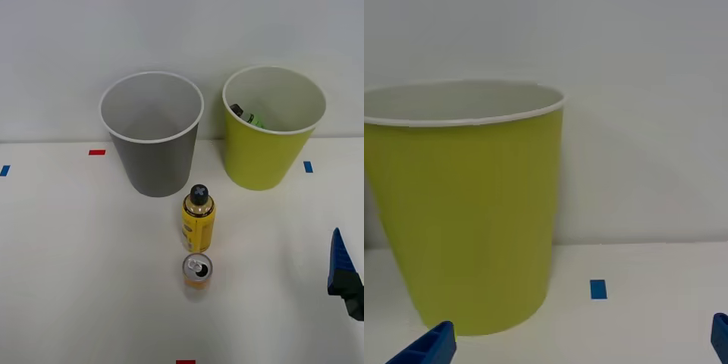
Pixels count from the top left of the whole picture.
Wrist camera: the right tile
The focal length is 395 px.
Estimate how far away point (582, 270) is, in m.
0.518
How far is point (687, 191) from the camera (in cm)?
55.5
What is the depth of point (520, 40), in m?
0.442
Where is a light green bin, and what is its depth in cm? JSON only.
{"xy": [471, 213], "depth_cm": 33.7}
